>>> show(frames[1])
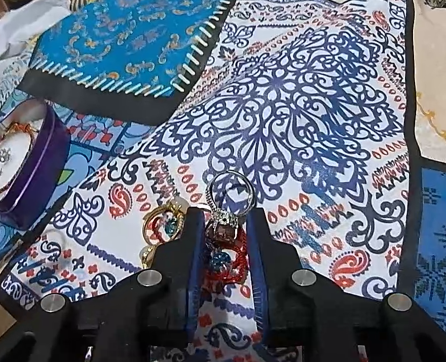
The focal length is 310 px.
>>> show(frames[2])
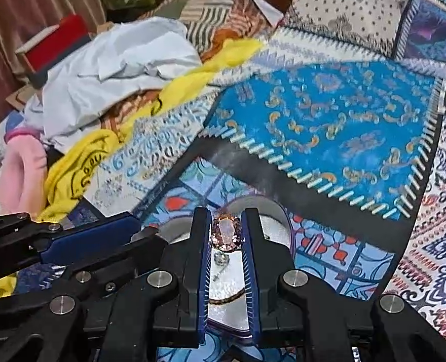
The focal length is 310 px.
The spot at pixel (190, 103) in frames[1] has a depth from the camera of 8.4 inches.
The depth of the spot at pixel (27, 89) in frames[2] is 41.8 inches.
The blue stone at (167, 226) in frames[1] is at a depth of 5.4 inches.
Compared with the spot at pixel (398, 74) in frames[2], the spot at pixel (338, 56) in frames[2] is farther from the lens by 4.9 inches.
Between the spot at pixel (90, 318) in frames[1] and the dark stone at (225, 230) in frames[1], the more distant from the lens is the dark stone at (225, 230) in frames[1].
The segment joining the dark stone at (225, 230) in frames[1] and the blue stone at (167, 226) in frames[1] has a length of 1.0 inches.
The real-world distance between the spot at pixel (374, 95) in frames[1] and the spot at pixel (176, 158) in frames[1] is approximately 4.3 inches.
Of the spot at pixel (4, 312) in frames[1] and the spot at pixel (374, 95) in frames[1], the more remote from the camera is the spot at pixel (374, 95) in frames[1].
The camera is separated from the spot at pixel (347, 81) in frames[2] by 13.0 inches.
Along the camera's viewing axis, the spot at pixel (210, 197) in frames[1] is 5.5 inches out.
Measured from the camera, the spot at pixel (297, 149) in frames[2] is 11.1 inches away.
